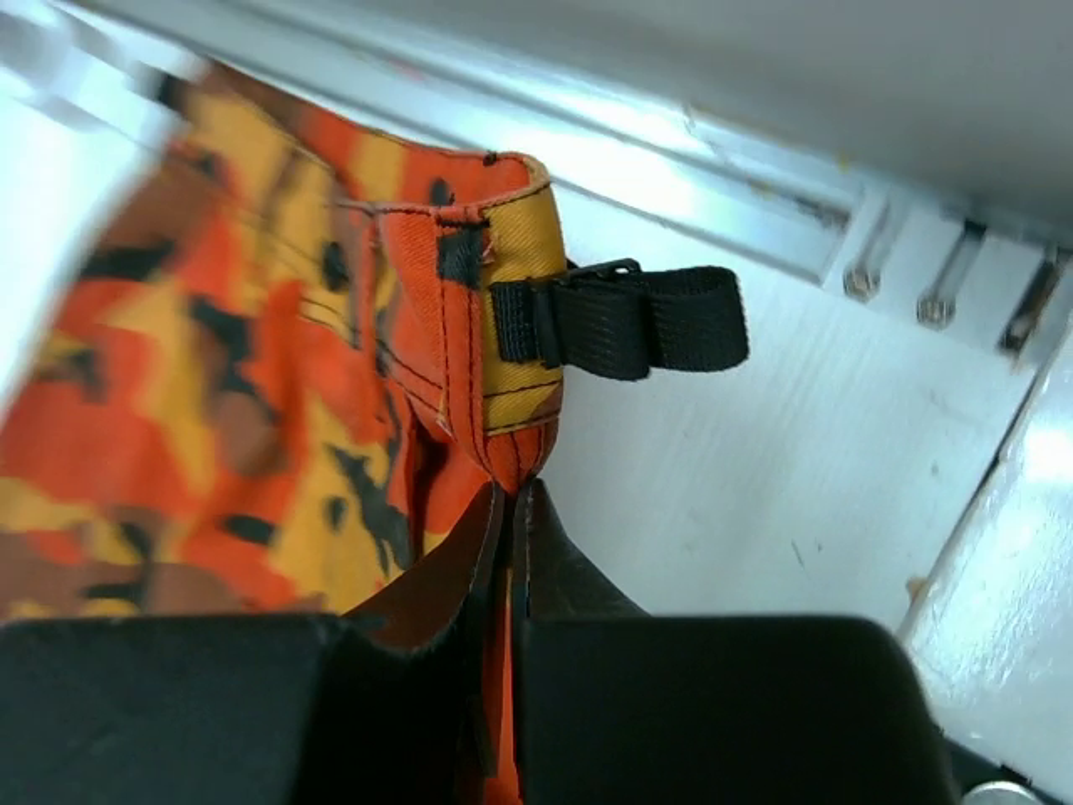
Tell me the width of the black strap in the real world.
Just about 2.0 cm.

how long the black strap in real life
4.2 cm end to end.

